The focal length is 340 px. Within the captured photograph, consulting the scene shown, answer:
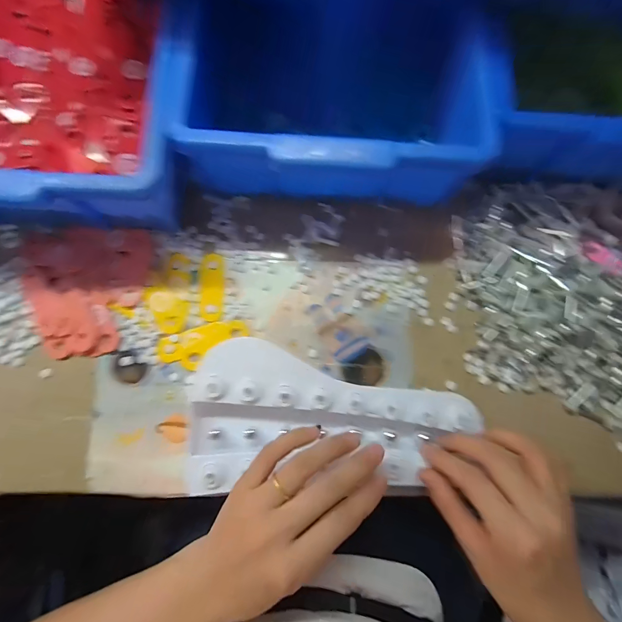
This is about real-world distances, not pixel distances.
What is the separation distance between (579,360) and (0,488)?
49.9cm

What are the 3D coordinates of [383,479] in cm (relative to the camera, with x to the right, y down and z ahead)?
(4.8, 11.2, 22.9)

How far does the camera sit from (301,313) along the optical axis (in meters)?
0.317

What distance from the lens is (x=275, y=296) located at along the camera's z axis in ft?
1.050

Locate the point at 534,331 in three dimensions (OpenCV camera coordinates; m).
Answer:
(0.198, 0.018, 0.304)

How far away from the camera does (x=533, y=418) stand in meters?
0.305

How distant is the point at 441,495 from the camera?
0.795 feet

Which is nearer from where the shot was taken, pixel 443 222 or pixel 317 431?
pixel 317 431

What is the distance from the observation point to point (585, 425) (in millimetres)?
304

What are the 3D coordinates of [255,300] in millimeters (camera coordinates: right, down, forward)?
(-51, -10, 320)

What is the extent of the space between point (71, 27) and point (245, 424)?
411 millimetres

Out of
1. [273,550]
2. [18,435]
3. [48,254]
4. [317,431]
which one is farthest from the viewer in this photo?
[48,254]

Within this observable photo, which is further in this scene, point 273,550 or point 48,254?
point 48,254

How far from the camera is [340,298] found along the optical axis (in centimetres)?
32.1

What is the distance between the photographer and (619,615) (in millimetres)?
432

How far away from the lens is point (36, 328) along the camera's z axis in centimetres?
30.3

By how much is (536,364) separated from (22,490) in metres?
0.449

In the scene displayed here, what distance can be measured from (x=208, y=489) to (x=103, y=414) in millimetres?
119

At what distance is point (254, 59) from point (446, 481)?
381 mm

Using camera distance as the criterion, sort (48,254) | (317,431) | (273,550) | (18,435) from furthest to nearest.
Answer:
(48,254) > (18,435) > (317,431) > (273,550)

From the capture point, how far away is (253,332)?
0.311 metres

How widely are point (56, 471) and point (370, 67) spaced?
1.501ft

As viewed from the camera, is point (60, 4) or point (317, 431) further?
point (60, 4)
